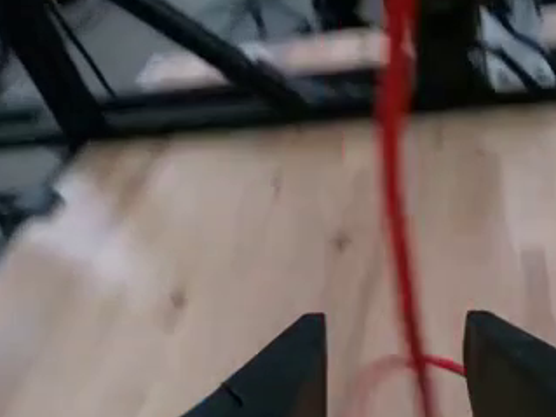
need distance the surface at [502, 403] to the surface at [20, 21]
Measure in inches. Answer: I get 21.6 inches.
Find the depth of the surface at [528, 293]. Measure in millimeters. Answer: Estimated at 314 millimeters.
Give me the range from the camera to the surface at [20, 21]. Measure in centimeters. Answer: Approximately 52.7 centimeters.
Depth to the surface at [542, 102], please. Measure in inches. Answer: Around 17.8 inches.
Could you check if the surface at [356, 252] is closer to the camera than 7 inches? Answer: No.
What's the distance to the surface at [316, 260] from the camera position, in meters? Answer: The camera is 0.383 meters from the surface at [316, 260].
